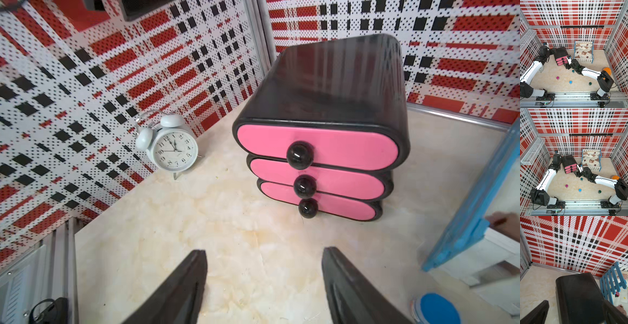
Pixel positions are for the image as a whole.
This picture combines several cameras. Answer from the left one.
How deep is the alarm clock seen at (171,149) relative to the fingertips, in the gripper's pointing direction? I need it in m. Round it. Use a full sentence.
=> Measured along the approach axis, the fingertips are short of the alarm clock seen at (171,149) by 0.33 m.
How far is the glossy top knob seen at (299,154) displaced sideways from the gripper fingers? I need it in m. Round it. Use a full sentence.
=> Measured sideways from the fingers, the position of the glossy top knob seen at (299,154) is 0.04 m to the right.
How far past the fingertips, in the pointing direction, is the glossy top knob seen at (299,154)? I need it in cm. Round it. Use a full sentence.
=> Only counting the approach direction, the glossy top knob seen at (299,154) is forward of the fingertip plane by 12 cm.
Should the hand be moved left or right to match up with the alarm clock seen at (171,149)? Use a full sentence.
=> To center on the alarm clock seen at (171,149), the arm must translate left.
